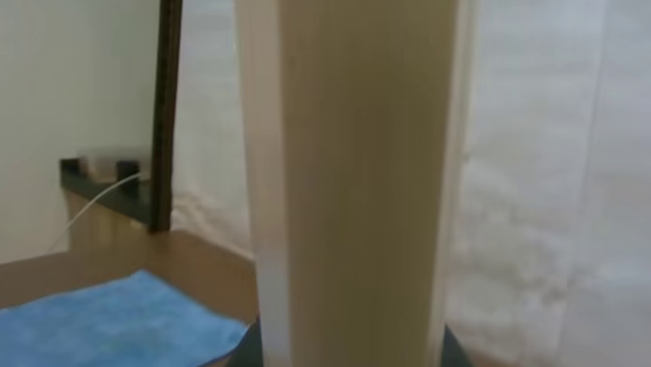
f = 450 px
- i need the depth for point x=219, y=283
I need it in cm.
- About 77 cm from the camera.
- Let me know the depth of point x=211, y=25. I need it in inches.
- 37 in, roughly.
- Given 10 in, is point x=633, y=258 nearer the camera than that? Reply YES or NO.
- NO
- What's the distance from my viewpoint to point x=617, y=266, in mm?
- About 469 mm from the camera.
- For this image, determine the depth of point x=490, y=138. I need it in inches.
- Estimated at 22 in.
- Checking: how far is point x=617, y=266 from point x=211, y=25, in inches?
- Approximately 33 in.
